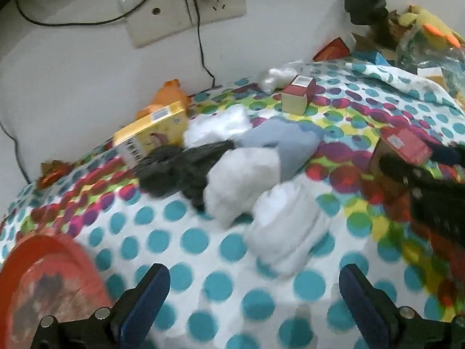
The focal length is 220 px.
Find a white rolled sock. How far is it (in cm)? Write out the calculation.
Position in the image: (288, 226)
Edge pixels: (255, 256), (315, 200)
Span in the image = √((315 − 255)² + (256 − 200)²) = 82 px
Real span ≈ 5.6 cm
Distance = focal length × real span ÷ span in the image = 220 × 5.6 ÷ 82 = 15.0 cm
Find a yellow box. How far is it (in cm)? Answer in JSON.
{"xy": [152, 130], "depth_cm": 21.2}
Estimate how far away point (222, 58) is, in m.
0.30
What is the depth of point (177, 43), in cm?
24.9
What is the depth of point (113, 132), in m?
0.30
